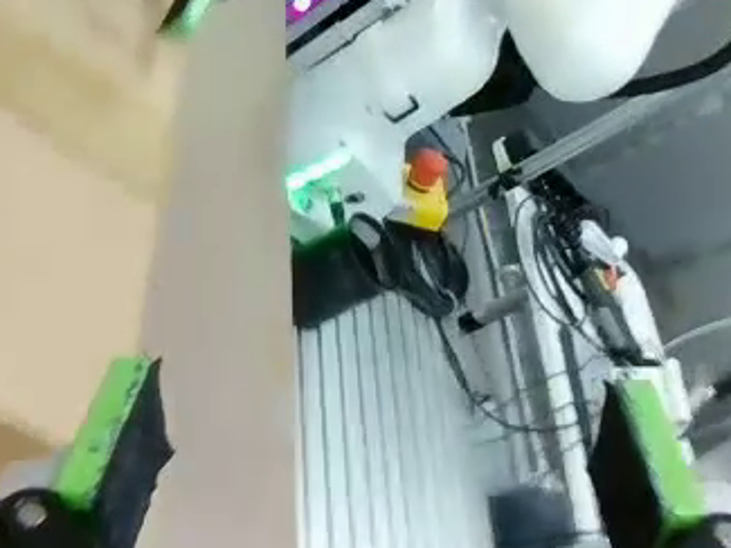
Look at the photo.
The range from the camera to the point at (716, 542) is 4 in.
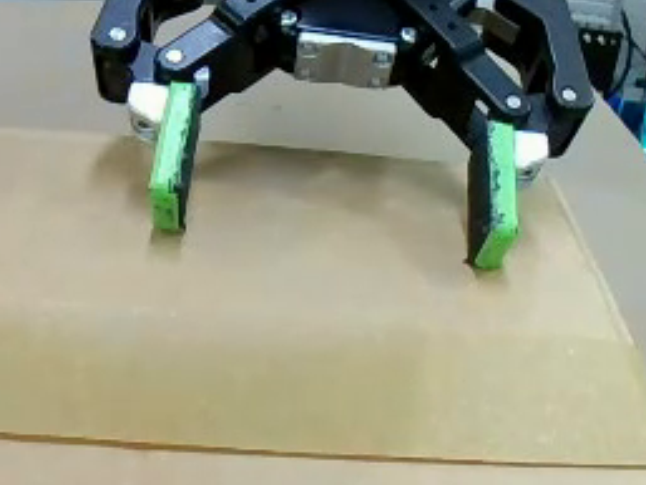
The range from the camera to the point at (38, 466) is 7 in.
